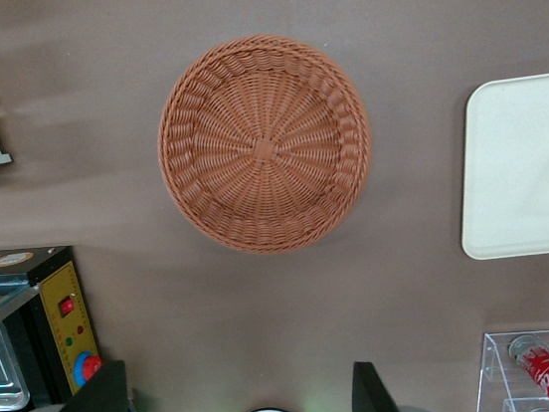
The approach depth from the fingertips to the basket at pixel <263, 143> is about 0.428 metres.
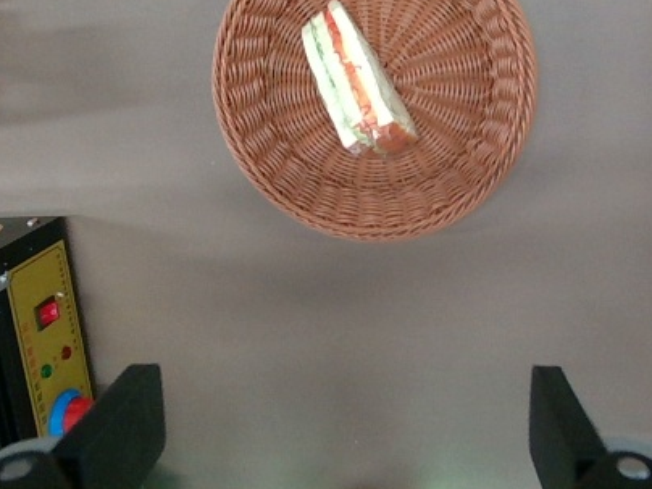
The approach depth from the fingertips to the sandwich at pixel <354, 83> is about 0.369 metres.
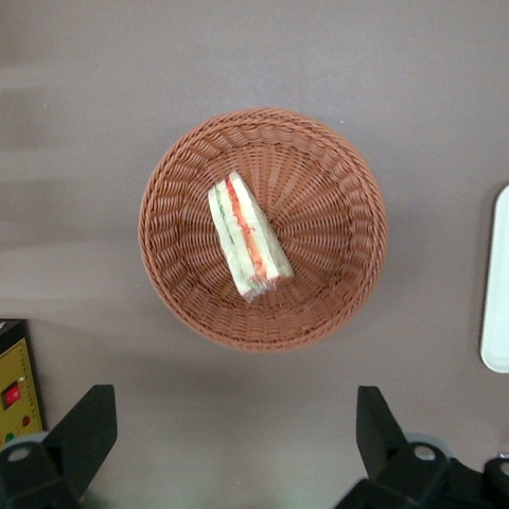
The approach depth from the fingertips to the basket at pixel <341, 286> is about 0.354 metres.
